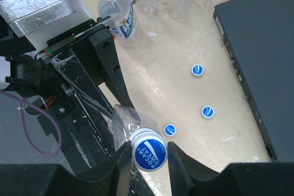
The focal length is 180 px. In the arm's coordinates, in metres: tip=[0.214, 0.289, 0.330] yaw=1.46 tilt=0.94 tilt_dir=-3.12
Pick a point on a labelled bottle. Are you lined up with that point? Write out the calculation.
Labelled bottle: pixel (125, 18)
Spot straight below the gripper: (149, 145)
Error right in the image ≈ -0.084 m
Error up in the image ≈ 0.254 m
Image right, in the arm's axes = (cos(yaw), sin(yaw)) = (cos(1.46), sin(1.46)) = (0.111, 0.994)
Image up, in the arm's axes = (-sin(yaw), cos(yaw)) = (-0.994, 0.111)
Move = error right * image right + error up * image up = -0.084 * (0.111, 0.994) + 0.254 * (-0.994, 0.111) = (-0.262, -0.055) m
New position = tip + move = (0.214, 0.289) + (-0.262, -0.055) = (-0.048, 0.234) m
Length of the move = sqrt((-0.262)^2 + (-0.055)^2) = 0.268 m
Lined up (within 0.02 m)? 0.268 >= 0.02, so no
